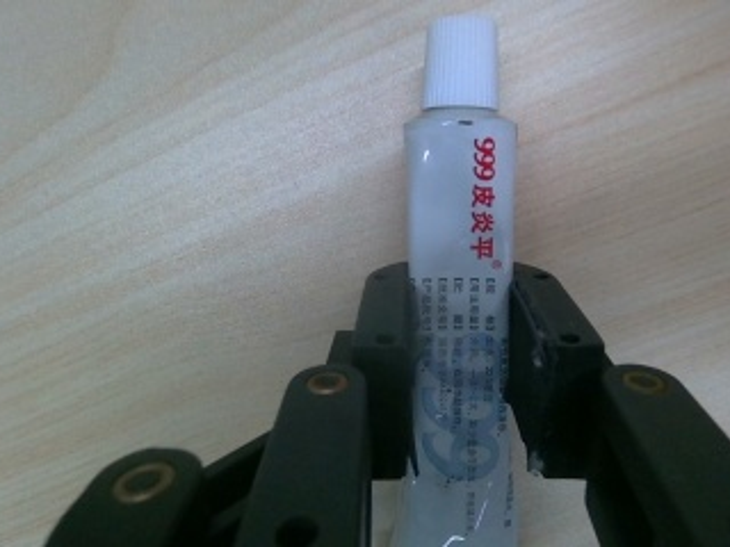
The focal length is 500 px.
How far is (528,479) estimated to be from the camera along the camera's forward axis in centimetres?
11.5

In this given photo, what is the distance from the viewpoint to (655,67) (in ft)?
0.33

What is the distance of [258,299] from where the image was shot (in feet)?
0.38

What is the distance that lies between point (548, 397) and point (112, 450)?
0.10 metres

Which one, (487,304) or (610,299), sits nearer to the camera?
(487,304)

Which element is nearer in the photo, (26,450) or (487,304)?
(487,304)

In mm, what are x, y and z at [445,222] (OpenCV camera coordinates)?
(13, -8, 79)

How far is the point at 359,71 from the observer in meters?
0.11

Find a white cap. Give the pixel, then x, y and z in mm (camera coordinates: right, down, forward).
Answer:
(461, 64), at (16, -34, 79)

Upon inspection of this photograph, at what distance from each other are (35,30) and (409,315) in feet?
0.33

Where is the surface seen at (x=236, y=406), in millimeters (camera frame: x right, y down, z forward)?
(-30, 31, 119)

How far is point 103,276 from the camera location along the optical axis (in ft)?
0.39

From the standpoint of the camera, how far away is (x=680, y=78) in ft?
0.33

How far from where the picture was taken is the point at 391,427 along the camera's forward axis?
0.07 m

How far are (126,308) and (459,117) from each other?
87mm

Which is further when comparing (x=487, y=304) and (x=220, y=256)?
(x=220, y=256)

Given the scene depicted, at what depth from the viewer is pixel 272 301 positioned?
0.12 m
